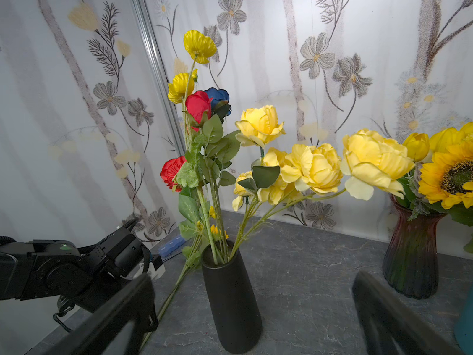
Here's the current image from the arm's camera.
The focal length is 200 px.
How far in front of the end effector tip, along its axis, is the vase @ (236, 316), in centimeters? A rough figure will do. 16 cm.
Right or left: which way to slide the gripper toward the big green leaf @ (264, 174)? Right.
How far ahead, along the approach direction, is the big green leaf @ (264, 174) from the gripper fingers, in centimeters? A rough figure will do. 14 cm.
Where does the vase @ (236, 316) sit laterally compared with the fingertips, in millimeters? 26 mm to the left.
